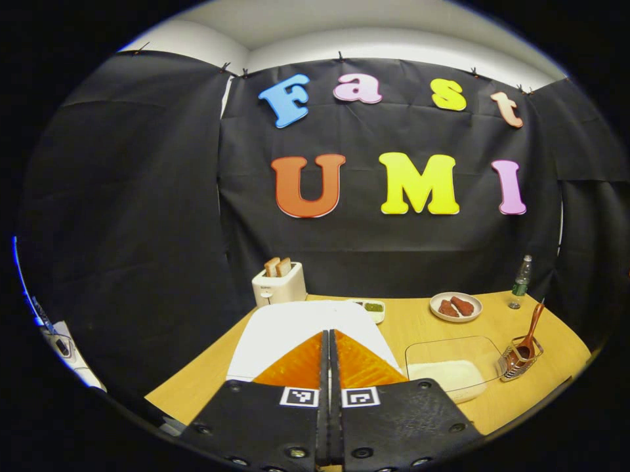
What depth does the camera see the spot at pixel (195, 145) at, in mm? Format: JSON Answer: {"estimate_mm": 696}
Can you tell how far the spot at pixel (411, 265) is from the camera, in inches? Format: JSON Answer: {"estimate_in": 29.9}
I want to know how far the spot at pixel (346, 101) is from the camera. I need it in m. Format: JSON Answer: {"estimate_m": 0.713}
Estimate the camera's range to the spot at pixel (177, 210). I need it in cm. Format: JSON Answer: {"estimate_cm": 66.9}
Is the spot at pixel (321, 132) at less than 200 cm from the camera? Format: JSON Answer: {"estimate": true}
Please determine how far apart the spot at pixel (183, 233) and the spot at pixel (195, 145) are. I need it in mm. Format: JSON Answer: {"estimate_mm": 411}
